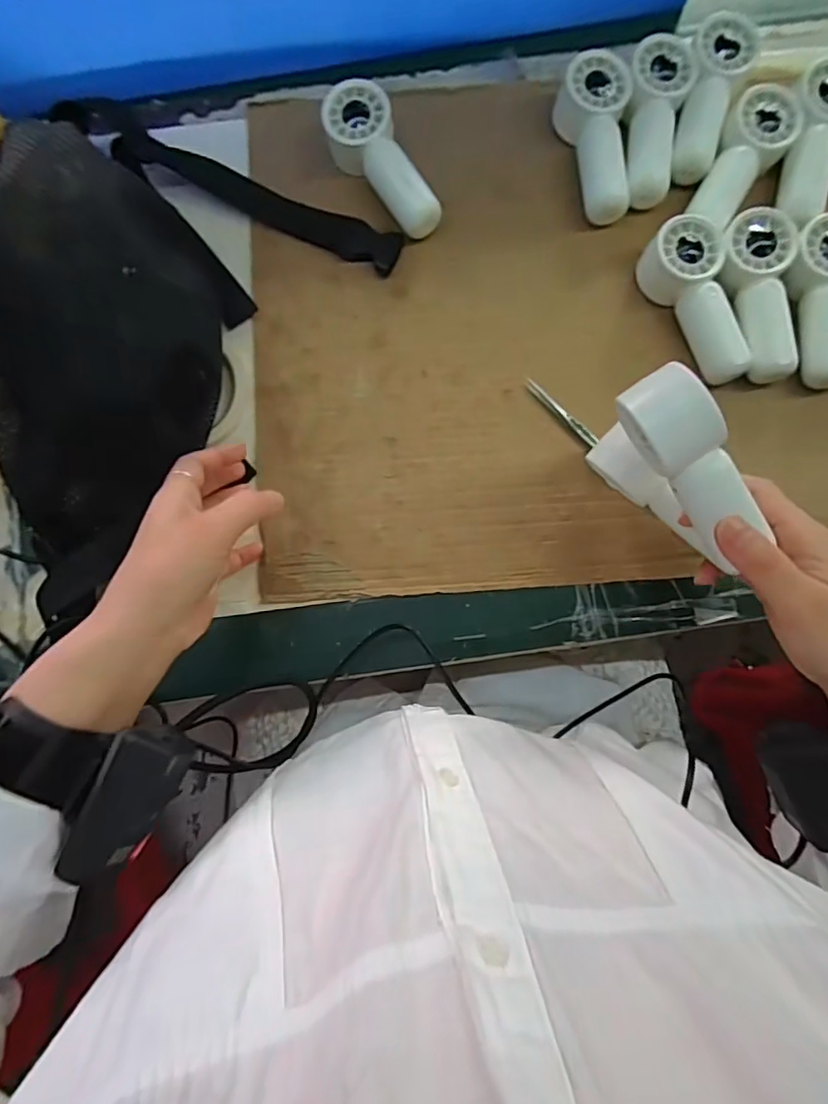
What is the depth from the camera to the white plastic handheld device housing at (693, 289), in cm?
37.3
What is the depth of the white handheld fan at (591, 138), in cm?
39.2
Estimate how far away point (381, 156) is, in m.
0.373
